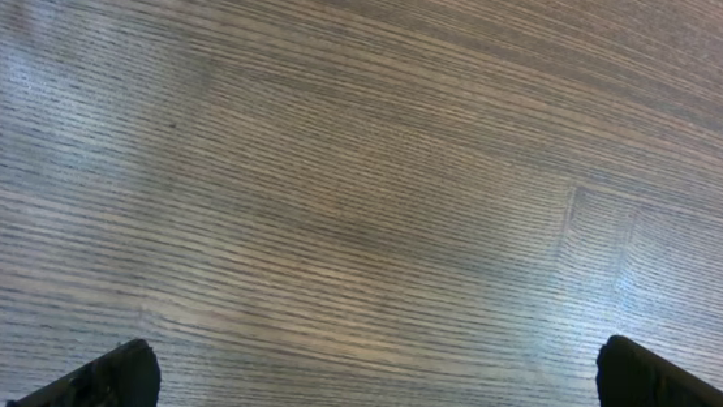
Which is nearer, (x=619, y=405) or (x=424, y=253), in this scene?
(x=619, y=405)

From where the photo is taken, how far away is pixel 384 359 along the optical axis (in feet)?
0.574

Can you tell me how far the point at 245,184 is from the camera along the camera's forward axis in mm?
166

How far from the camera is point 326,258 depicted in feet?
0.562

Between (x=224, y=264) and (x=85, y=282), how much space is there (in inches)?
1.88

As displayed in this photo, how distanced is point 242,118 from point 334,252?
64 mm

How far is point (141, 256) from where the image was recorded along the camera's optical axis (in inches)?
6.21

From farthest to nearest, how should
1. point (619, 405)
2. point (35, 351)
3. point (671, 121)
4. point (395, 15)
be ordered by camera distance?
point (671, 121), point (395, 15), point (35, 351), point (619, 405)

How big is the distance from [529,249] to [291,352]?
4.49 inches

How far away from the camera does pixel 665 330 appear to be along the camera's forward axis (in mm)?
205

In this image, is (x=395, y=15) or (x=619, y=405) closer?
(x=619, y=405)

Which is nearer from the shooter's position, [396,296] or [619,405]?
[619,405]

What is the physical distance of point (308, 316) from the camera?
0.555 ft

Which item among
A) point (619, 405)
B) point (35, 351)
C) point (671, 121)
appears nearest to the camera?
point (619, 405)

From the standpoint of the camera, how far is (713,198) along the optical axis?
0.699 feet

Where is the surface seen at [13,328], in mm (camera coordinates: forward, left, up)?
(149, 120, -43)

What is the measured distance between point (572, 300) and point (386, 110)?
0.408 feet

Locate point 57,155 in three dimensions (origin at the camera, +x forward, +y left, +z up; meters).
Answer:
(0.153, 0.107, 0.017)

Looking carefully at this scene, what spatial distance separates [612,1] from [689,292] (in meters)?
0.152

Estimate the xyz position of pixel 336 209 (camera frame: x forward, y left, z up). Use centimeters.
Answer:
(17.3, 1.0, -0.2)

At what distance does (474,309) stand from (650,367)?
0.114 meters

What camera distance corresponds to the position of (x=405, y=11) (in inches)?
7.15

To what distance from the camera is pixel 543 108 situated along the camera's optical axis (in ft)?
0.636
